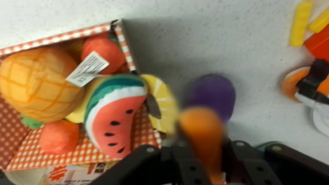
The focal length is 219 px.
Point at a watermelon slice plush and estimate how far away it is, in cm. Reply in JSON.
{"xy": [115, 122], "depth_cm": 22.3}
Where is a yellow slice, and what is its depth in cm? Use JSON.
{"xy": [164, 101], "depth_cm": 21.7}
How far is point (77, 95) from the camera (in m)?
0.24
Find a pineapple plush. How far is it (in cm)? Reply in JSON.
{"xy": [38, 85], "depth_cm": 20.7}
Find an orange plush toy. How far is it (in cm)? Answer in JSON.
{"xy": [202, 128], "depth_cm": 14.4}
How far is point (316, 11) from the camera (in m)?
0.26
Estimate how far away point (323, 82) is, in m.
0.27
